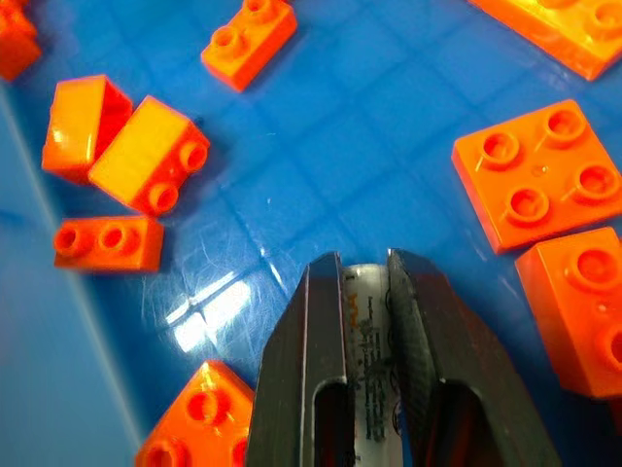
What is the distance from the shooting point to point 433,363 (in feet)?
0.198

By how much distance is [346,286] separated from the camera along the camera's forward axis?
9.3cm

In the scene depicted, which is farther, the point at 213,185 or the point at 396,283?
the point at 213,185

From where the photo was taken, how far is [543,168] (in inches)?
3.97

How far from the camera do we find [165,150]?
11.9 cm

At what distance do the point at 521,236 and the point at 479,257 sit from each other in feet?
0.041

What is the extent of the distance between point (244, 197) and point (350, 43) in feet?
0.224

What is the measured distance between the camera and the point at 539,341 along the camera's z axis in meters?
0.097

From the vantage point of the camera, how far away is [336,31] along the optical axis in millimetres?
141

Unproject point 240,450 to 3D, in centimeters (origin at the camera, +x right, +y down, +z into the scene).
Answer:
(-1.7, 5.4, 9.4)

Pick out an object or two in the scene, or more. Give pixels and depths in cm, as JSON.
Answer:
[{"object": "battery", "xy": [373, 370], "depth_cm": 8.6}]

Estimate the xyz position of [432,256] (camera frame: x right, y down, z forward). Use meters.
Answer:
(0.036, 0.007, 0.110)

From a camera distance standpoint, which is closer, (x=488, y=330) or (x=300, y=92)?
(x=488, y=330)

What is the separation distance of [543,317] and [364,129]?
0.247ft

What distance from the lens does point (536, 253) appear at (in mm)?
90

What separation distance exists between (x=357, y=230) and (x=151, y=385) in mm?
77

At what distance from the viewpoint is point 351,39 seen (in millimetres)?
139

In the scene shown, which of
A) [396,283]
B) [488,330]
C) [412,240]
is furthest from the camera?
[412,240]
